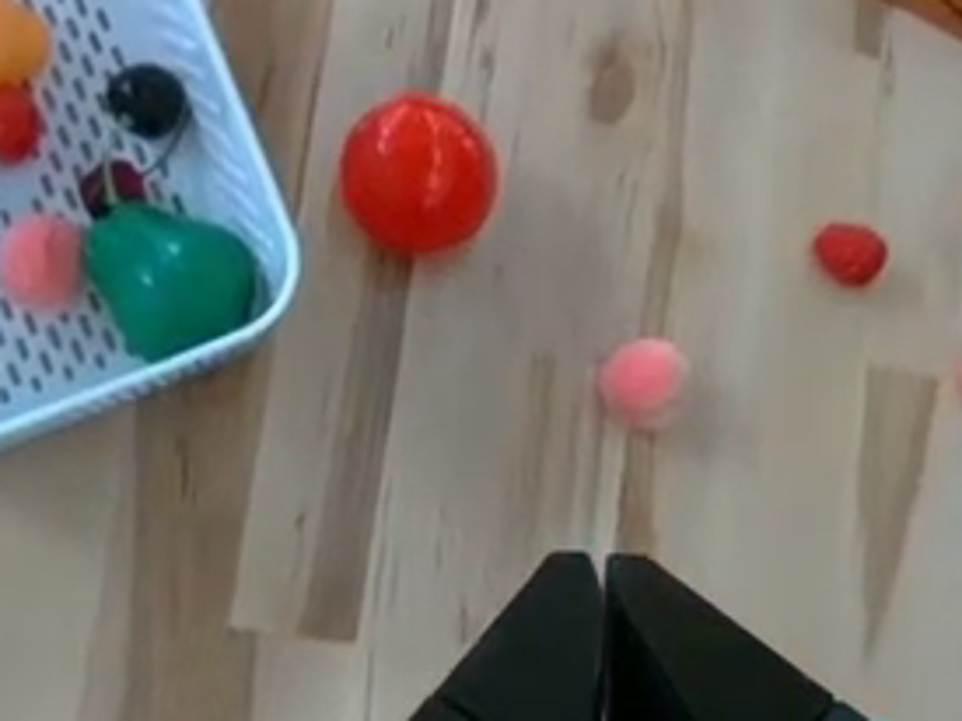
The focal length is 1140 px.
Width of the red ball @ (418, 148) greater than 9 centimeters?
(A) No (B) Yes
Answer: A
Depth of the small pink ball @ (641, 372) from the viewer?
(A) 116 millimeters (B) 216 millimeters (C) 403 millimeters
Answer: C
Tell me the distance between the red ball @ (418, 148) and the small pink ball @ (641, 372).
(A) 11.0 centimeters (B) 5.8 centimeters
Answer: A
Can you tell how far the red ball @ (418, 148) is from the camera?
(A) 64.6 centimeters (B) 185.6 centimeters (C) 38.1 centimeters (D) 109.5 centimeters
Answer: C
